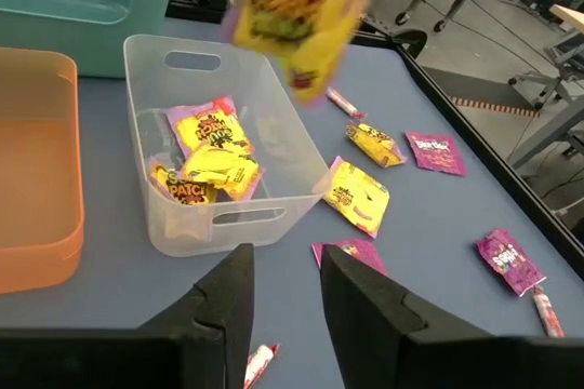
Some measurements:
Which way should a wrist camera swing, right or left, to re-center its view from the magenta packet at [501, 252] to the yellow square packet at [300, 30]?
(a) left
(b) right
(a) left
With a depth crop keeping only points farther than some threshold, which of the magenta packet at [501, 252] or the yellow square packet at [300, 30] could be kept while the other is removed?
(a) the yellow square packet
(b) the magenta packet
(b) the magenta packet
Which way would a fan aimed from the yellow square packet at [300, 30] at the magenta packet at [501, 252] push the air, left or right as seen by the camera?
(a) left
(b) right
(b) right
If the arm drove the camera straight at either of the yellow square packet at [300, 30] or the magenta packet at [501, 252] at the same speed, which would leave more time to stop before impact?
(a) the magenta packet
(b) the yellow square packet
(a) the magenta packet
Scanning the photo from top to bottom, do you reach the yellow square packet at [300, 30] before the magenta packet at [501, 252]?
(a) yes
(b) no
(a) yes
